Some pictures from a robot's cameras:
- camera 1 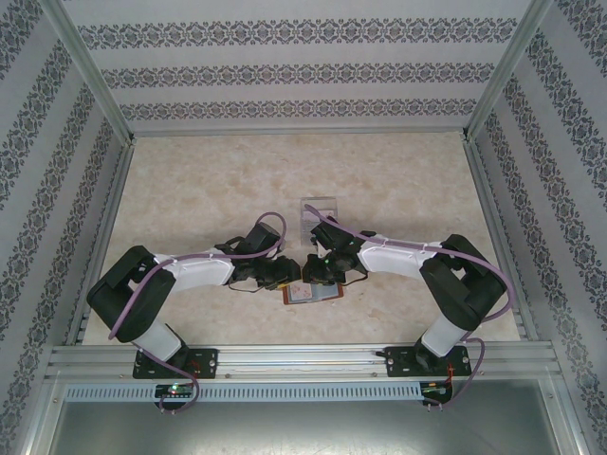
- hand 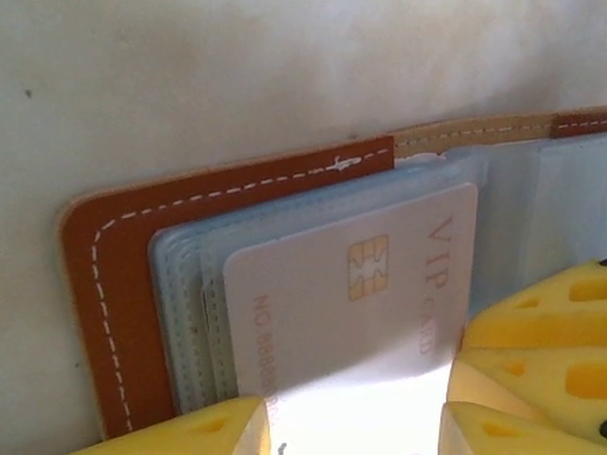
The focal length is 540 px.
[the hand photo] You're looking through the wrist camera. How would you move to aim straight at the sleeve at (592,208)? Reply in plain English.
Getting the TCP in line with the sleeve at (592,208) takes 58 millimeters to the right and 19 millimeters up.
